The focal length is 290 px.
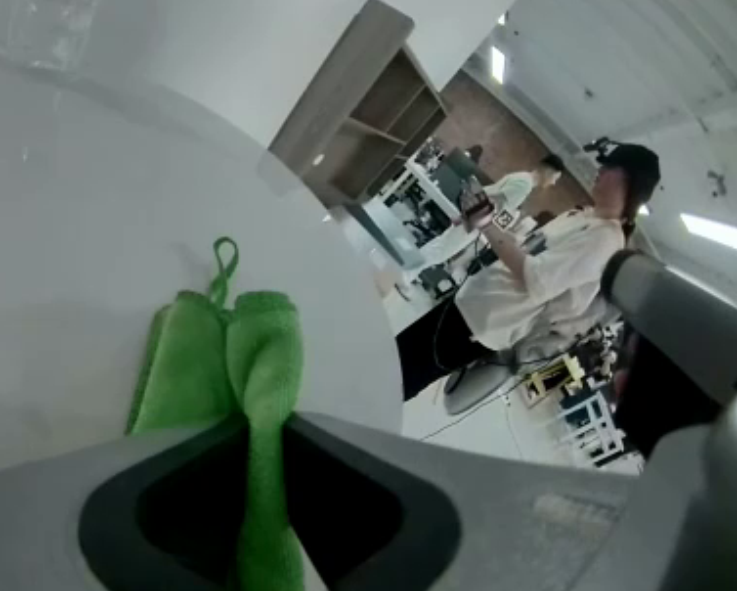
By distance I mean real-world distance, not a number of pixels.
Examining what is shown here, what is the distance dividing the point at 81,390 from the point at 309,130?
0.754 metres

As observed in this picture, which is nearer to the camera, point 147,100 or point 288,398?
point 288,398

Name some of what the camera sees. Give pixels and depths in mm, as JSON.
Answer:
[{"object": "green cloth", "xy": [235, 380], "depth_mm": 99}]

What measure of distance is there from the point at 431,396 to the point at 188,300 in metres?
2.299

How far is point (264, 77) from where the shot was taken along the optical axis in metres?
0.499

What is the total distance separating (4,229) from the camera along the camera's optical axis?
60 millimetres

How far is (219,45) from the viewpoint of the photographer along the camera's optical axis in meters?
0.356

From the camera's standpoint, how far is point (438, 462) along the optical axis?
7.8cm

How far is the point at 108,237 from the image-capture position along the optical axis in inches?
4.03

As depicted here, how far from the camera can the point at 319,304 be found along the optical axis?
19.8cm

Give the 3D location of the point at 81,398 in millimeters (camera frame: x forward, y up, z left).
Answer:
(68, -40, 95)

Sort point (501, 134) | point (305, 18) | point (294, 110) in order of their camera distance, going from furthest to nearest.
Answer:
1. point (501, 134)
2. point (294, 110)
3. point (305, 18)

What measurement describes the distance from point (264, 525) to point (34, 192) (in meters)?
0.184

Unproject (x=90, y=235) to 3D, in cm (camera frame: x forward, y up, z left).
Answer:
(9.5, 2.7, 12.7)

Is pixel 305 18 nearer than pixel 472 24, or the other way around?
pixel 305 18

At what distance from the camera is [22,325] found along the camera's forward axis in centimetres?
5.8

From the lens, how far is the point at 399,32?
52.5cm

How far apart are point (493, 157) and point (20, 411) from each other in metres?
5.858
